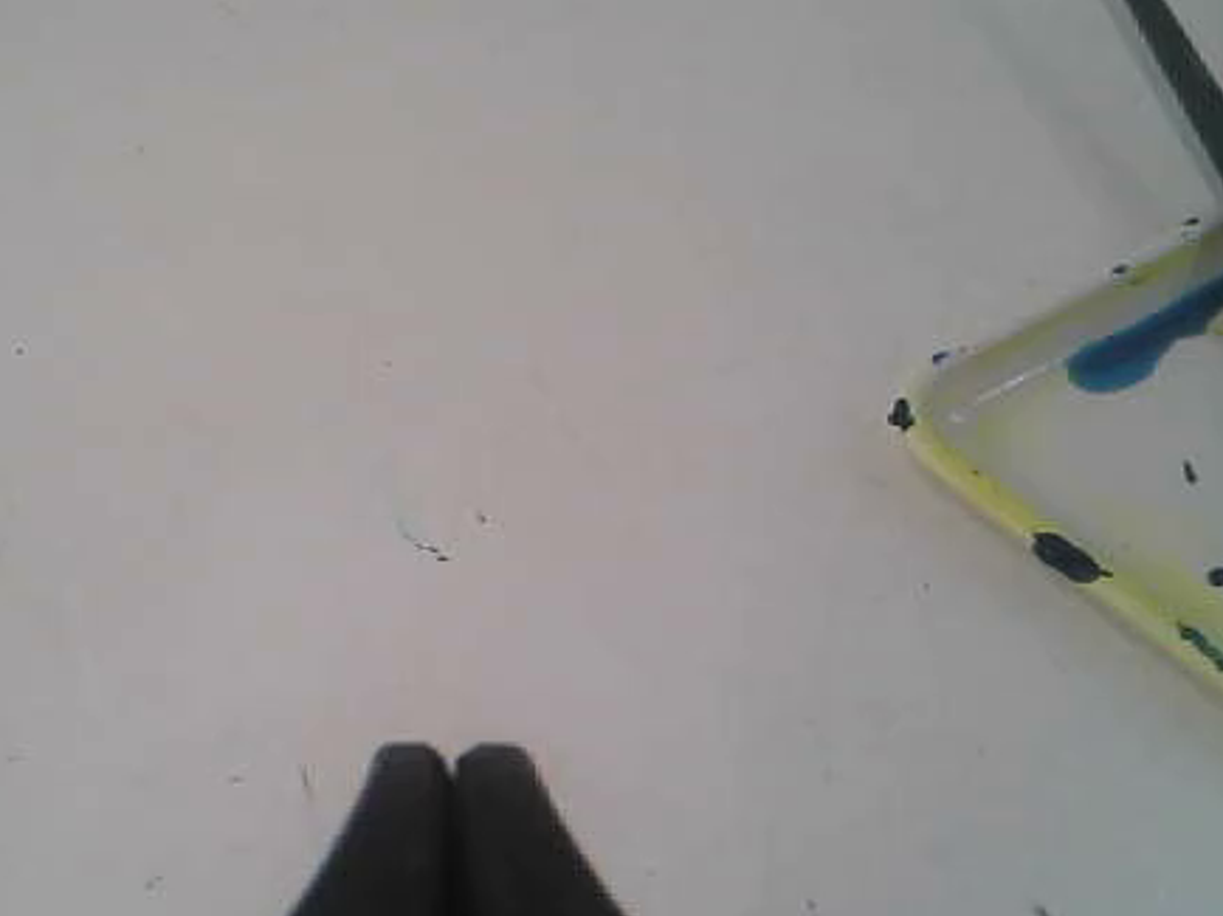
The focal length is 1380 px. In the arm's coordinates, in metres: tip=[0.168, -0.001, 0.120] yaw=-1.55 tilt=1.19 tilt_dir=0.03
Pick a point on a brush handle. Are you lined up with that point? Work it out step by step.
Brush handle: at (1199, 102)
Where the gripper would land if lowered vertically: below the picture
Error right in the picture ≈ 0.223 m
Error up in the picture ≈ 0.315 m
Picture right, in the arm's axes = (cos(yaw), sin(yaw)) = (cos(-1.55), sin(-1.55)) = (0.021, -1.000)
Picture up, in the arm's axes = (-sin(yaw), cos(yaw)) = (1.000, 0.021)
Move = error right × picture right + error up × picture up = 0.223 × (0.021, -1.000) + 0.315 × (1.000, 0.021) = (0.320, -0.216) m
New position = tip + move = (0.168, -0.001) + (0.320, -0.216) = (0.488, -0.217) m
Distance to move = √(0.320² + (-0.216)²) = 0.386 m
Lined up (within 0.02 m)? 0.386 ≥ 0.02, so no
